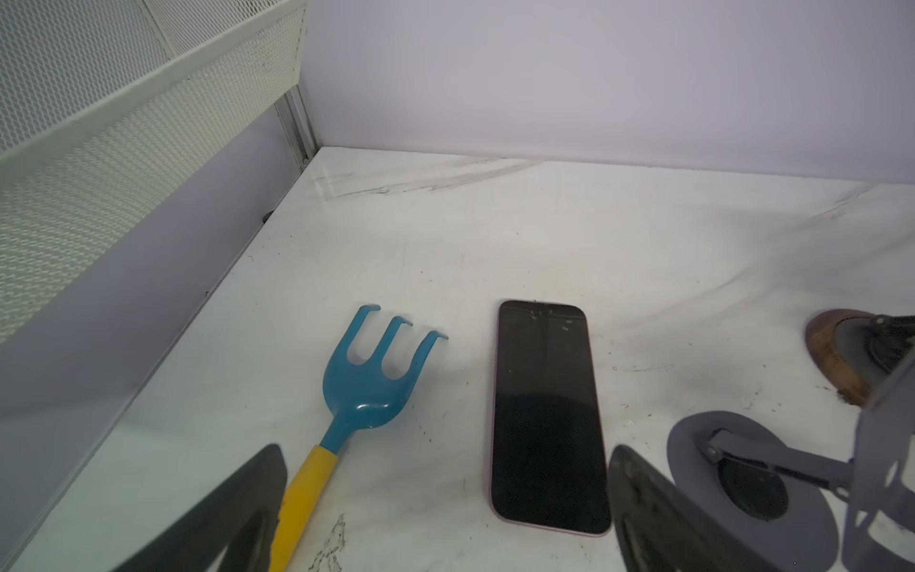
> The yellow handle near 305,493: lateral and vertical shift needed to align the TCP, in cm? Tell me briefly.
It needs 8.3 cm left and 9.6 cm down.
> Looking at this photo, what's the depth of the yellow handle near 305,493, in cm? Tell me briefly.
Its depth is about 18.3 cm.
